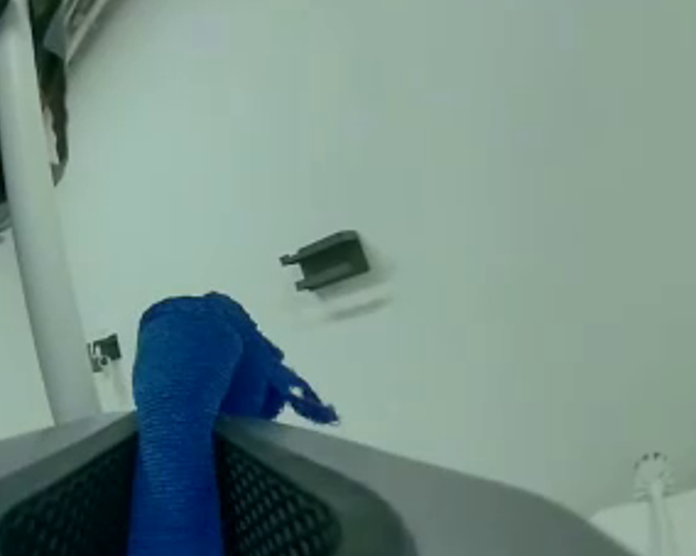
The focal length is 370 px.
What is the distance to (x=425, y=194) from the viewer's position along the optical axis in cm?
85.2

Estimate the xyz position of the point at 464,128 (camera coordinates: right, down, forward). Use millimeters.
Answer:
(262, -305, 802)

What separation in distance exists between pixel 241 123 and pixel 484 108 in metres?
0.65

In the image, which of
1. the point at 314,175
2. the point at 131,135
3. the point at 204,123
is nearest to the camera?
the point at 314,175

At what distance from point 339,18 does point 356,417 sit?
1.02m

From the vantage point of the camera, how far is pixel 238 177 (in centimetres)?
104.1

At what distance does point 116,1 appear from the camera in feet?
3.89

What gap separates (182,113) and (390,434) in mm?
1162

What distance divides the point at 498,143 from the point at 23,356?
104.15 inches

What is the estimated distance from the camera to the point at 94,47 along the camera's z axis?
1.28m

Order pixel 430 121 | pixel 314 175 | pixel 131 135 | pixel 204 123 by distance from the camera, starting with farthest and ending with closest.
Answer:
pixel 131 135
pixel 204 123
pixel 314 175
pixel 430 121

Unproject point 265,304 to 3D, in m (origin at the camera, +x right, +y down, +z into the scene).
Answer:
(-0.226, 0.079, 1.047)

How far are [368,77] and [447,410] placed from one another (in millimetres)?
783

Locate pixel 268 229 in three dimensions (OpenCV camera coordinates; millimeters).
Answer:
(-215, -136, 1020)

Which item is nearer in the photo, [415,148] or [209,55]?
[415,148]

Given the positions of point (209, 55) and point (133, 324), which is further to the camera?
point (133, 324)

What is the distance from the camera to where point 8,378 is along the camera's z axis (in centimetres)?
160.5

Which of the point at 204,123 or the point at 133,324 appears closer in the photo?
the point at 204,123

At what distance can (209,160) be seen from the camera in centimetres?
107.8

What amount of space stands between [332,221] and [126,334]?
1024mm

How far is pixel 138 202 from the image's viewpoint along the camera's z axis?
1.24 m

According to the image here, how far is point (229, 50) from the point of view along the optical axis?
99.9 cm

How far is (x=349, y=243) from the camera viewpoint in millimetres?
886
